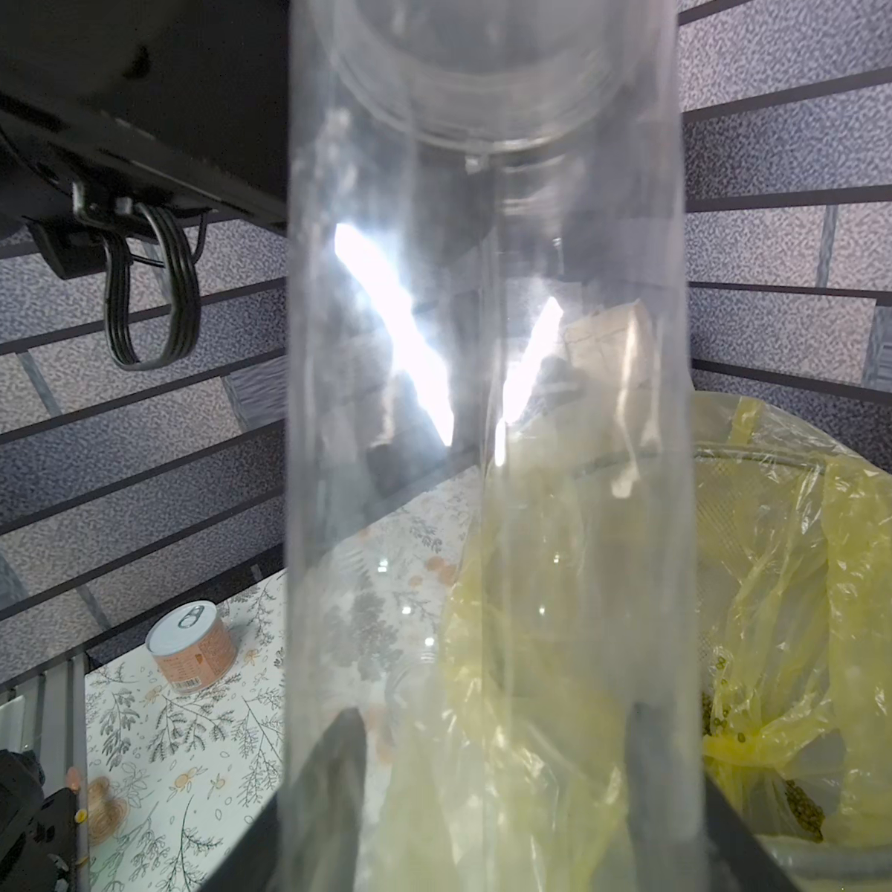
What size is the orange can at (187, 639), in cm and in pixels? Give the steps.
Real size ≈ 9.5 cm
Opposite edges: (172, 609), (210, 684)
Size in the image = √((210 - 172)² + (684 - 609)²) = 84 px
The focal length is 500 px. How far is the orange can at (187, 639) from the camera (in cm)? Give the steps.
Distance = focal length × real size / size in the image = 500 × 9.5 / 84 = 56.5 cm
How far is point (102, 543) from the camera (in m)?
0.639
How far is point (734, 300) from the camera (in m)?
0.591
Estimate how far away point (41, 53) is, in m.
0.066
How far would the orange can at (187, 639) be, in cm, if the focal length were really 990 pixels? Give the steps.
Distance = focal length × real size / size in the image = 990 × 9.5 / 84 = 112.0 cm
